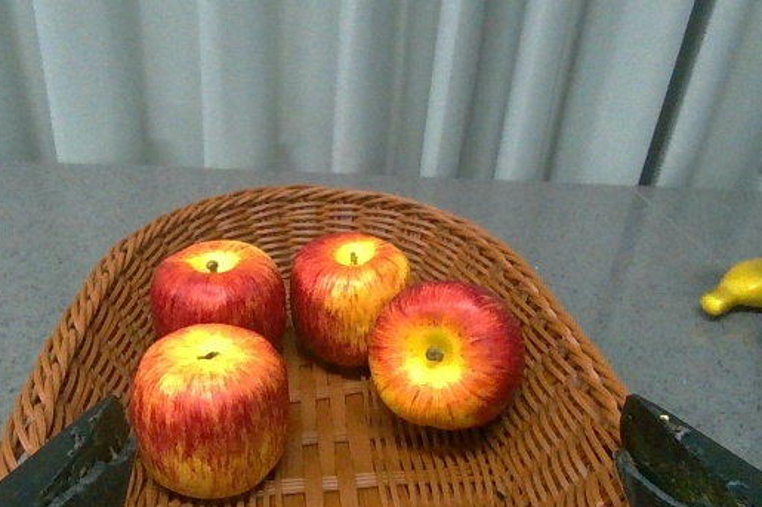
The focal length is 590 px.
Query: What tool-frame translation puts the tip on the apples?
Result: 0.047 m left, 0.086 m down and 0.095 m forward to get there.
